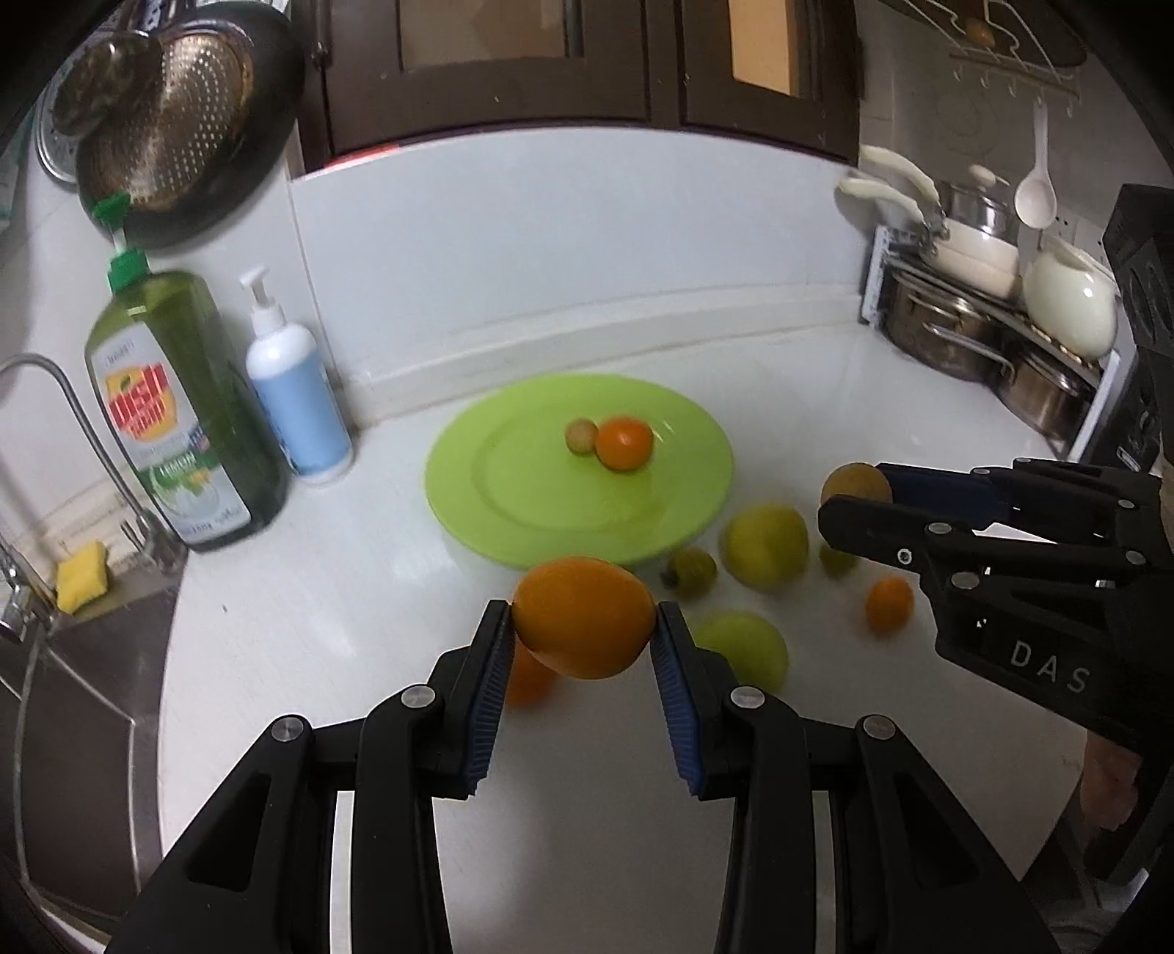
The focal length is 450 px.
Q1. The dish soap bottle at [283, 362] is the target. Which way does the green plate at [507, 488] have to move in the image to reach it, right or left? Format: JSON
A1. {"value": "left"}

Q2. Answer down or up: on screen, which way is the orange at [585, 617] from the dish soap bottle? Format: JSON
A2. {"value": "down"}

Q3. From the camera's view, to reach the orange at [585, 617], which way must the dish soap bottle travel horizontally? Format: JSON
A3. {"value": "right"}

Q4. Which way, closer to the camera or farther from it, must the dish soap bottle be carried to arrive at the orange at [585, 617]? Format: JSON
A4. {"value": "closer"}

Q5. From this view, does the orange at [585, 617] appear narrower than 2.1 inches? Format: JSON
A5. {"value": true}

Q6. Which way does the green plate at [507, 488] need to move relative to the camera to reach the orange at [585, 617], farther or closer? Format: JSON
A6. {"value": "closer"}

